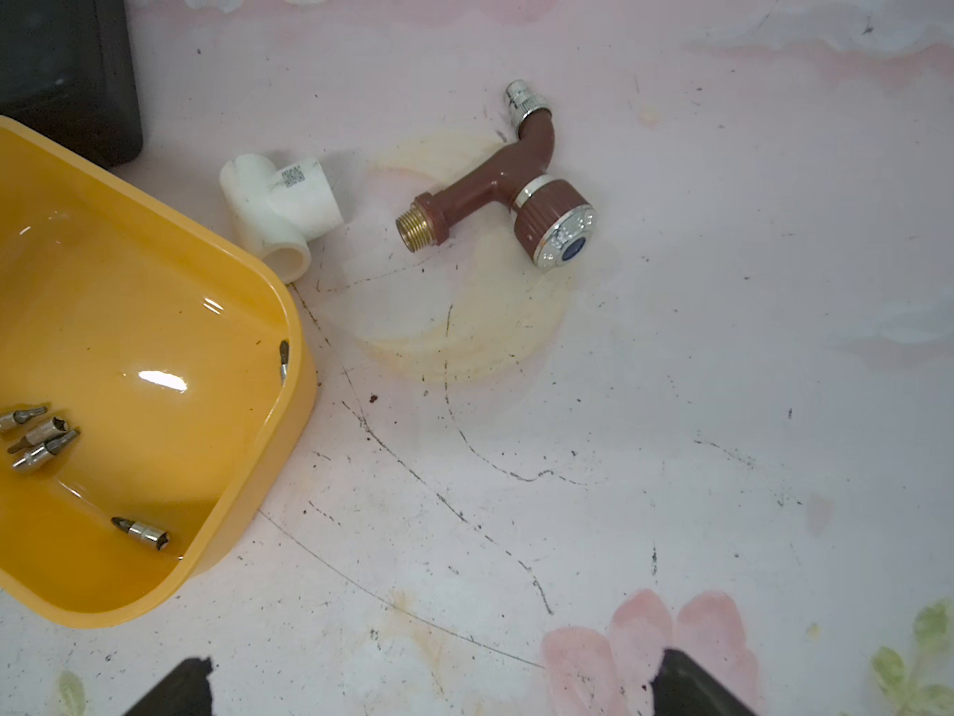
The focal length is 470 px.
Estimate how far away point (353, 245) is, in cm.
28.4
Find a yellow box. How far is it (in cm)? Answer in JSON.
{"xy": [1, 281], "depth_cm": 28.8}
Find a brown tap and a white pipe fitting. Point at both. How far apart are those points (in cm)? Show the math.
Brown tap: pixel (552, 225), depth ≈ 23.9 cm
White pipe fitting: pixel (281, 202), depth ≈ 25.2 cm
Offset across the image ≈ 14.2 cm
Depth offset = 25.2 − 23.9 = 1.3 cm
Distance = √(offset across the image² + depth offset²) = √(14.2² + 1.3²) = 14.3 cm
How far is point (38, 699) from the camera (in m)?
0.247
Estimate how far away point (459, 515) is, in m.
0.251
